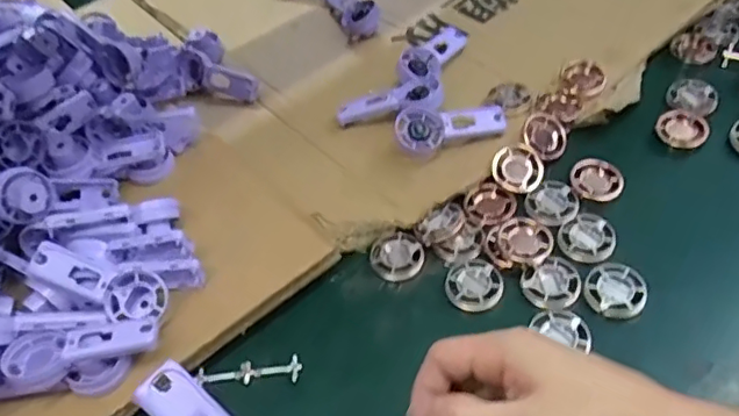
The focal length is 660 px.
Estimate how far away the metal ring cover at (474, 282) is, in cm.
46.7
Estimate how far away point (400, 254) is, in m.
0.488
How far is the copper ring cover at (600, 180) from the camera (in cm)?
51.1
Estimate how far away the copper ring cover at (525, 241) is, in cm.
47.7
